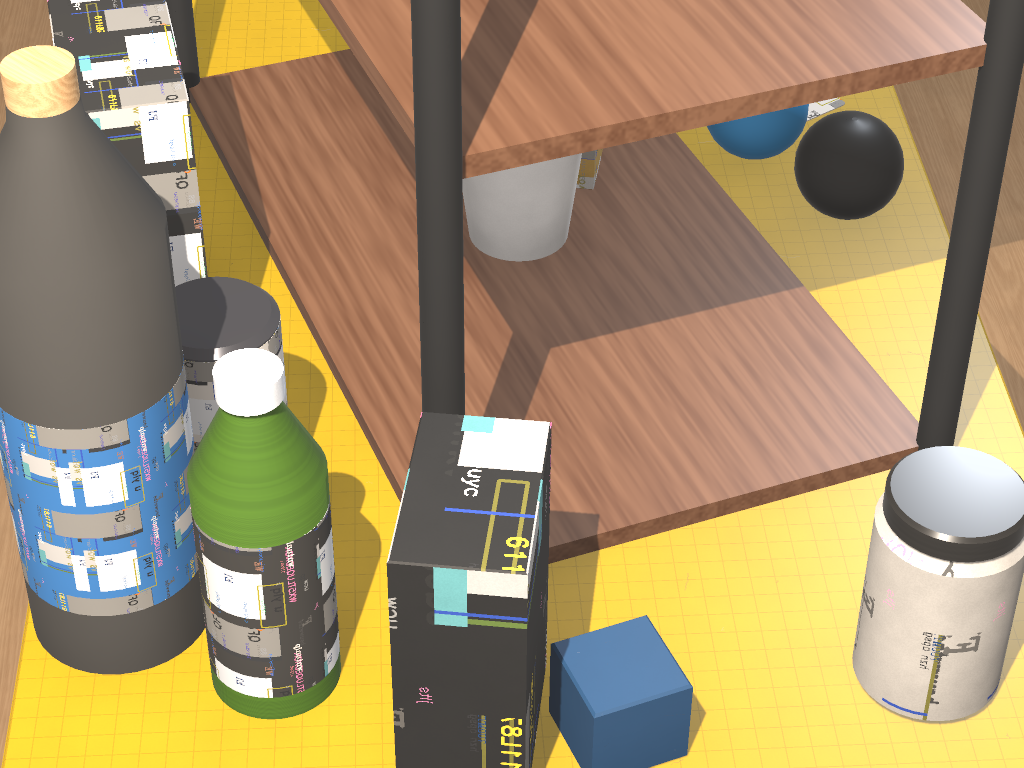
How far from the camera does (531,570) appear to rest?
0.87m

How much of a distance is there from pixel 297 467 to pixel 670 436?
0.28m

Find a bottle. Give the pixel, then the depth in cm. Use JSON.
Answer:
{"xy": [264, 545], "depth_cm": 92.2}

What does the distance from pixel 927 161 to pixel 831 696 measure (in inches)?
66.47

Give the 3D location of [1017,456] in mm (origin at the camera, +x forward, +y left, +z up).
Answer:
(1140, -273, -39)

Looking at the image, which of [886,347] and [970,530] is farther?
[886,347]

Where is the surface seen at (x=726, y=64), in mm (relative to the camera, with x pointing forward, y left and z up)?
(957, -97, 145)

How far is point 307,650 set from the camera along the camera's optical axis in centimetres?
97.2

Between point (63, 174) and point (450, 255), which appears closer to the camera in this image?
point (63, 174)

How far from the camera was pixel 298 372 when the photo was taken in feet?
3.91

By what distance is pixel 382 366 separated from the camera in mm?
1178

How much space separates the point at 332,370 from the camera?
1190 mm

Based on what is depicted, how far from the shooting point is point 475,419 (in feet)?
3.03

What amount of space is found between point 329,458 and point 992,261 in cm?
147.0

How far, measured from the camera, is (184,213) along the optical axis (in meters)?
1.07

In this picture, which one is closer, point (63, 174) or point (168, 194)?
point (63, 174)

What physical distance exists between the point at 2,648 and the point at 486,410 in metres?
0.96

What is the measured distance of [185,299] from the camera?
1.04 m
